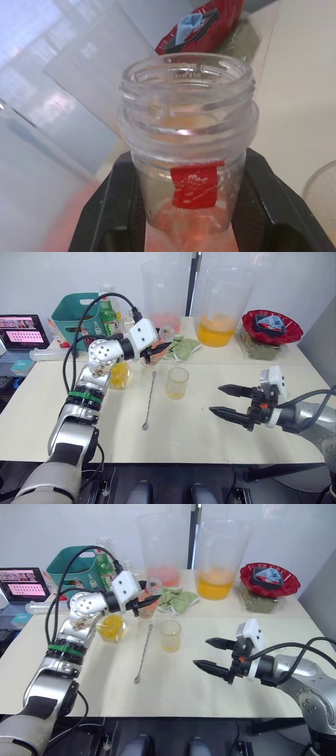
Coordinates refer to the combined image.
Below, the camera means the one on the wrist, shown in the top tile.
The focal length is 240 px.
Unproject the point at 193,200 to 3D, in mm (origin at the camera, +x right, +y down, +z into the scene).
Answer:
(7, 20, 64)

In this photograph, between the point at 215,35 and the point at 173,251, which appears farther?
the point at 215,35

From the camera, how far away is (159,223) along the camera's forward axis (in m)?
0.073

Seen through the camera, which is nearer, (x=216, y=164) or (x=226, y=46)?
(x=216, y=164)

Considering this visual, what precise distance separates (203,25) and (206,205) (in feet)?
1.664

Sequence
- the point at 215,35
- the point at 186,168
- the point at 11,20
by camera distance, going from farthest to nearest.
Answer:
the point at 11,20, the point at 215,35, the point at 186,168

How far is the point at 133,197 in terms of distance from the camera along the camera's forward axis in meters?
0.061

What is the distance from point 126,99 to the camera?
0.064 metres

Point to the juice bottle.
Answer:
(187,136)

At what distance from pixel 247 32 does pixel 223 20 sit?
0.078 metres

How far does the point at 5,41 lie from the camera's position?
0.654m

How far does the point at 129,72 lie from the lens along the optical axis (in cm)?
7.4

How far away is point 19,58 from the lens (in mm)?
668

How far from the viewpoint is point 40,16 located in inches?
28.02

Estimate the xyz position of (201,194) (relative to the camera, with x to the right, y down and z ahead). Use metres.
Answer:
(0.009, 0.018, 0.063)

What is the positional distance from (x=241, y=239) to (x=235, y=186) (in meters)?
0.018

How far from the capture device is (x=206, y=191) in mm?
63
